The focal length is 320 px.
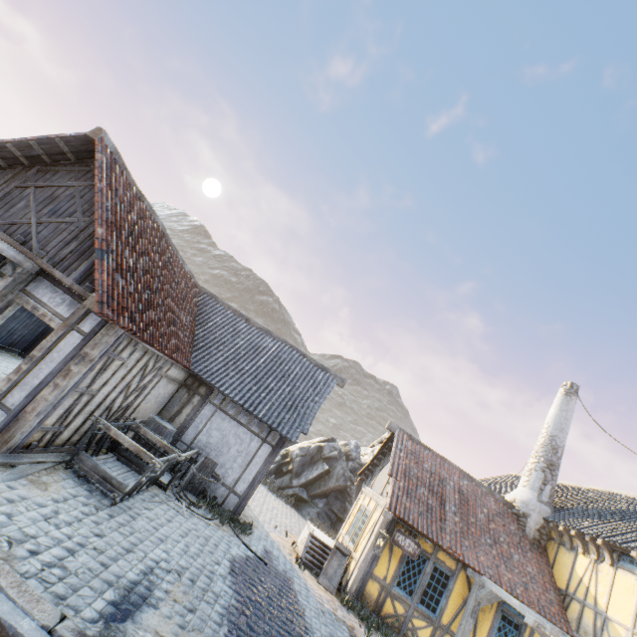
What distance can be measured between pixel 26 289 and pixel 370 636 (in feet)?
39.8

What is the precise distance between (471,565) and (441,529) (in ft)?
3.94

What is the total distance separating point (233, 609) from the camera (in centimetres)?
594

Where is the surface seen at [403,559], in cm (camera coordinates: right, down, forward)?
(276, 783, 1034)

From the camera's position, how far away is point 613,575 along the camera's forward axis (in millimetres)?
9664

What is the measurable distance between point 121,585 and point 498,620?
11.5m

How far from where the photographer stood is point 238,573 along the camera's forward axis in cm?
726

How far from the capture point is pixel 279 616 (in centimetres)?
671

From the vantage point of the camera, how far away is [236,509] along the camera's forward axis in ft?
33.3

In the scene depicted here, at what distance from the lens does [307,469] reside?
64.3 ft

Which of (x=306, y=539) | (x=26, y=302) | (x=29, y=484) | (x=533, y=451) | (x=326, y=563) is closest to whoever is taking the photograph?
(x=29, y=484)

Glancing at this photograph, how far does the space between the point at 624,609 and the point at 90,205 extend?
57.5ft

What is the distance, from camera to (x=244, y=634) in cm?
550

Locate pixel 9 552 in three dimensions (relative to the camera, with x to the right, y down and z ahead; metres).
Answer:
(-3.95, 2.99, 4.07)

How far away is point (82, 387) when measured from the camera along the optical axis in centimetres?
656

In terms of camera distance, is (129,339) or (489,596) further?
(489,596)

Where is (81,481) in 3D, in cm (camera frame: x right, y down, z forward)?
(-493, 338, 661)

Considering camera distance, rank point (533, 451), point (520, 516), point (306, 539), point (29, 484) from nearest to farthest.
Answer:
1. point (29, 484)
2. point (306, 539)
3. point (520, 516)
4. point (533, 451)

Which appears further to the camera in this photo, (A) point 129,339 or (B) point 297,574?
(B) point 297,574

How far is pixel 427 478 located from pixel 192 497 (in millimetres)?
8471

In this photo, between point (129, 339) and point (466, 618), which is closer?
point (129, 339)

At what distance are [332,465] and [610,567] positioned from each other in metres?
13.0

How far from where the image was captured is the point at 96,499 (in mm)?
6371
